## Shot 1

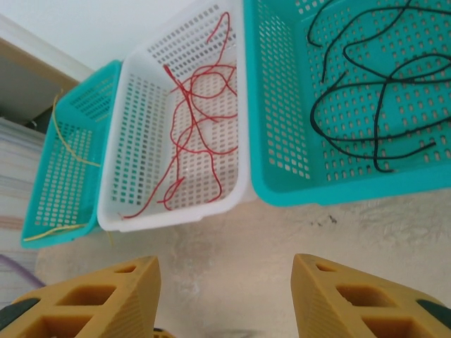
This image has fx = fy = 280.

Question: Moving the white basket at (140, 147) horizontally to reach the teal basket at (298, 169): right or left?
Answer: right

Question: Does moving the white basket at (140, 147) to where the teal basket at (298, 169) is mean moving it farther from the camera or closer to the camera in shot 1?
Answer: closer

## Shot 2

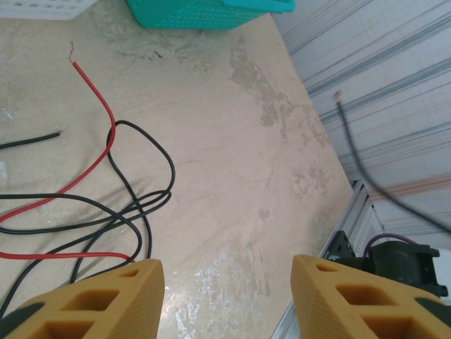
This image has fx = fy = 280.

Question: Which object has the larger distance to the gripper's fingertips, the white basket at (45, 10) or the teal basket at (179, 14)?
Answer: teal basket

